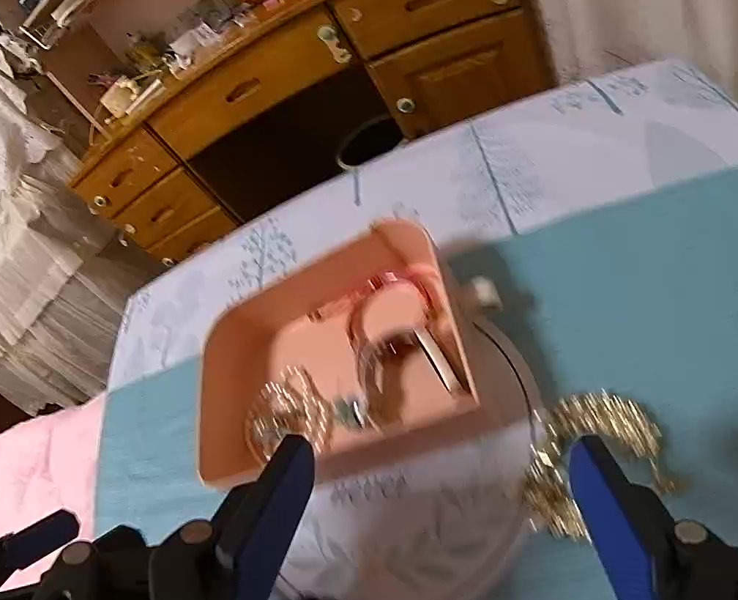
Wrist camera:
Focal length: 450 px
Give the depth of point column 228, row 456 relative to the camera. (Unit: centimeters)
It's about 27 centimeters away.

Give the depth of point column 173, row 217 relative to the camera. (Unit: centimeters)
Approximately 114 centimeters.

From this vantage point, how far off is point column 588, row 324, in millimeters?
The camera is 221 millimeters from point column 588, row 324.

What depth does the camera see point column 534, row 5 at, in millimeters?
Depth: 694 millimeters.

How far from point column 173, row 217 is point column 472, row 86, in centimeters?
It comes to 83 centimeters.

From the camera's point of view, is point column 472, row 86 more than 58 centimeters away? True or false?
True

